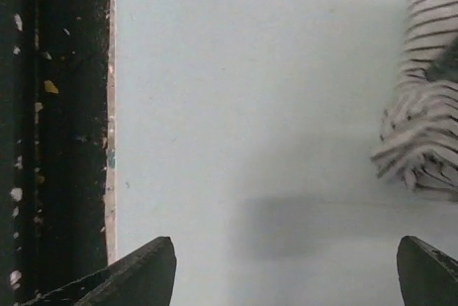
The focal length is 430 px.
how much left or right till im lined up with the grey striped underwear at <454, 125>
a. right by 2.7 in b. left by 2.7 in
a
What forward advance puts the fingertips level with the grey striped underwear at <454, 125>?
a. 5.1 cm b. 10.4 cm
a
